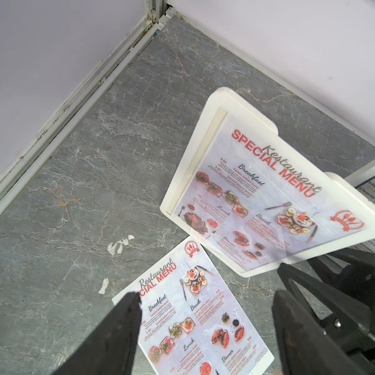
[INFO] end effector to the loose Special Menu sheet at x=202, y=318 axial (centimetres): 13
